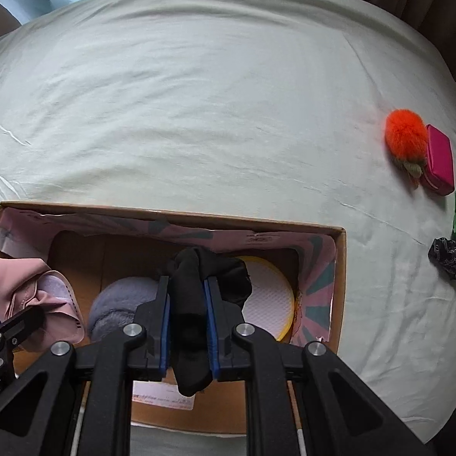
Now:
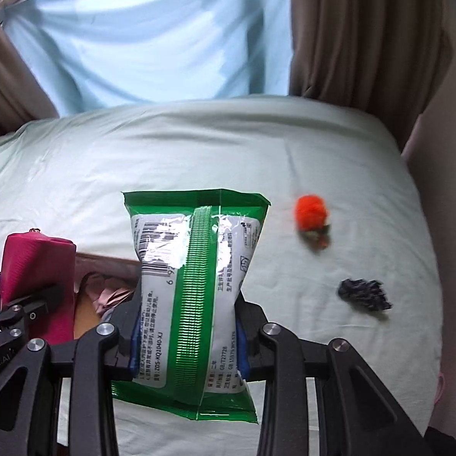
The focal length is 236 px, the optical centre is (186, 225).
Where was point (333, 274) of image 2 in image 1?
[425, 227]
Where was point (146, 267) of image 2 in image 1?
moved
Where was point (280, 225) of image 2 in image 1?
[366, 144]
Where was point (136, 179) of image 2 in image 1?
[129, 66]
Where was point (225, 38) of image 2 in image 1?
out of view
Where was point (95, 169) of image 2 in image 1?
[65, 66]
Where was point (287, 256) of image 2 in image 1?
[381, 194]
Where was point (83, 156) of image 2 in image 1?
[48, 56]
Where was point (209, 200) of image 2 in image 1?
moved
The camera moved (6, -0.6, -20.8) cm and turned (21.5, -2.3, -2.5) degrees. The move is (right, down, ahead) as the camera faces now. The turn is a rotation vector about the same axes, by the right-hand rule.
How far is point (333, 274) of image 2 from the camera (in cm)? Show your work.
Match in image 1: (425, 227)
Lens distortion: too large to triangulate
Depth ≈ 37.2 cm
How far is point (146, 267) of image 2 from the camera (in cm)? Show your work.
Match in image 1: it moved, so can't triangulate
Depth ≈ 10.1 cm
